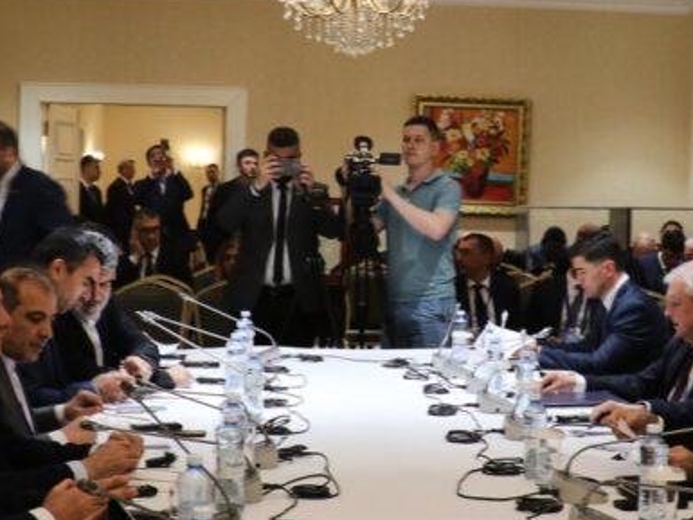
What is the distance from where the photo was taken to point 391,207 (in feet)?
23.2

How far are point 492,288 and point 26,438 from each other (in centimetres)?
472

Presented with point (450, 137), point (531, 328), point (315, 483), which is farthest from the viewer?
point (450, 137)

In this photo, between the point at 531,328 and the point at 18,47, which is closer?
the point at 531,328

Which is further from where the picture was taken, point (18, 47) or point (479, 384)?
point (18, 47)

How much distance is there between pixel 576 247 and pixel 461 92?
5842 mm

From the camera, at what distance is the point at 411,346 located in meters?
7.47

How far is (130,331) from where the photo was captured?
591 centimetres

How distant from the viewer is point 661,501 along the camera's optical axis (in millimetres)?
3070

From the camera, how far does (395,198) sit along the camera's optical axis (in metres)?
6.90

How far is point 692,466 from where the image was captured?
3811 mm

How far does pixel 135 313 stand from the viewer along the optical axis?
710 centimetres

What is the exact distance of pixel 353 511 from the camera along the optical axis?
3.38 meters

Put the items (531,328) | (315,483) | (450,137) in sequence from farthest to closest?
(450,137) > (531,328) > (315,483)

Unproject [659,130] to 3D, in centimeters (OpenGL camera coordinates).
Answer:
(272, 113, -1271)

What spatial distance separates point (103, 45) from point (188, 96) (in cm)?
81

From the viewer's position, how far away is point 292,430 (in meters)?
4.57

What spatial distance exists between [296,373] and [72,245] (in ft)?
4.37

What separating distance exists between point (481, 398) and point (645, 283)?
4.21m

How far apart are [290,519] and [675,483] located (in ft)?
2.88

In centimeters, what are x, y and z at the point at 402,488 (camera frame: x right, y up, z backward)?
(14, -57, -367)

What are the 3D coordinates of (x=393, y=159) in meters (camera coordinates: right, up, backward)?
(0.25, 0.52, -7.71)
